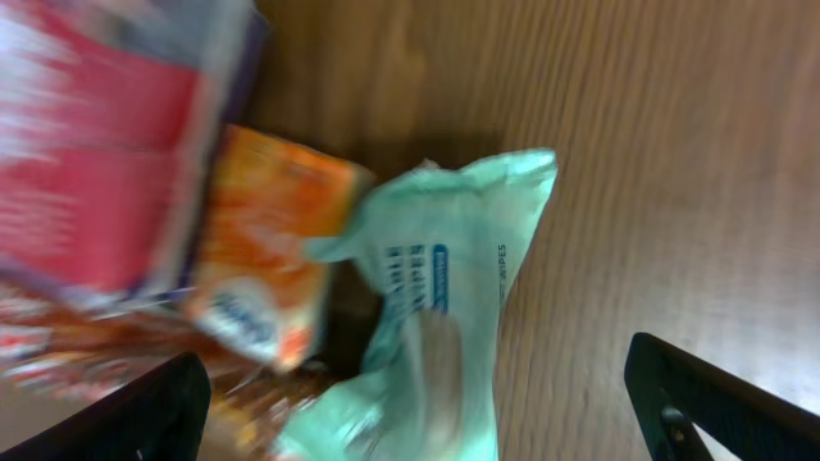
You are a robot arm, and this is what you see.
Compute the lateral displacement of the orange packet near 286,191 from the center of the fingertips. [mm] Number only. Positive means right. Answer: -42
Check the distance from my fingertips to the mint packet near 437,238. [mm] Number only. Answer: 50
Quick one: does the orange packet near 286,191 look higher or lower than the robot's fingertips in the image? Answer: higher
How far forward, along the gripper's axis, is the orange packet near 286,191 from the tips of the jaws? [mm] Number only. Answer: 64
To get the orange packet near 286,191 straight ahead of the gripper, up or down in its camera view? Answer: up
